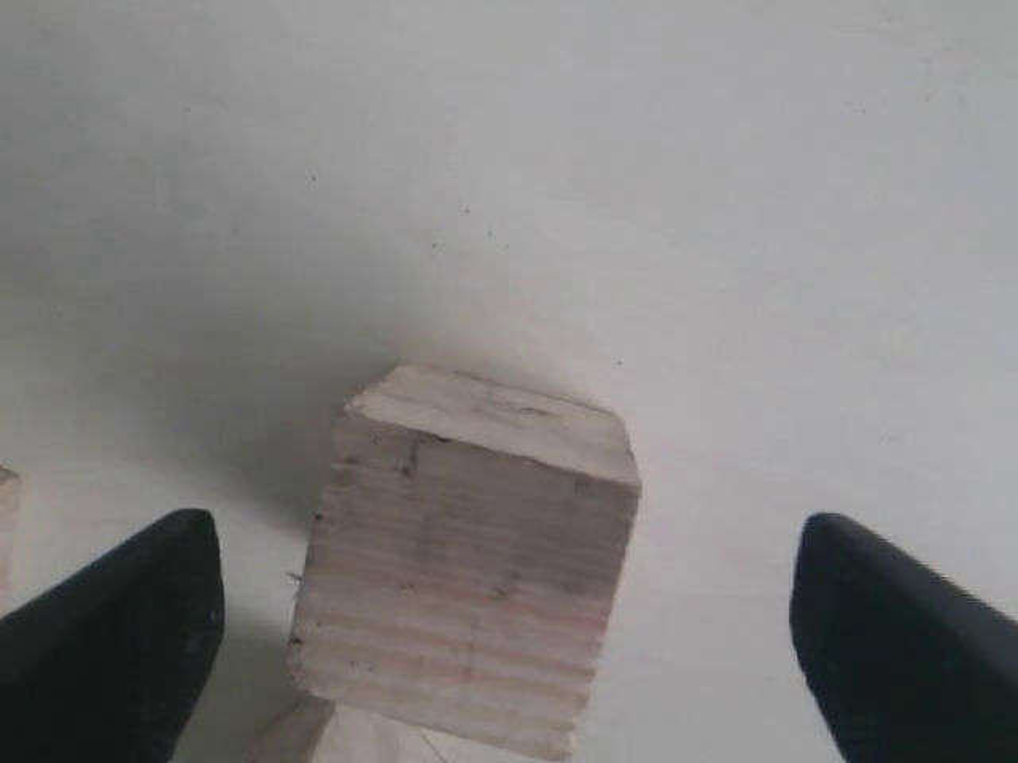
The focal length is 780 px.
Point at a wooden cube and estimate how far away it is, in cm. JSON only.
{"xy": [474, 517], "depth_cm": 12.0}
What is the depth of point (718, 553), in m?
0.175
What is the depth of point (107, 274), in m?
0.176
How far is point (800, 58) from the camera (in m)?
0.157
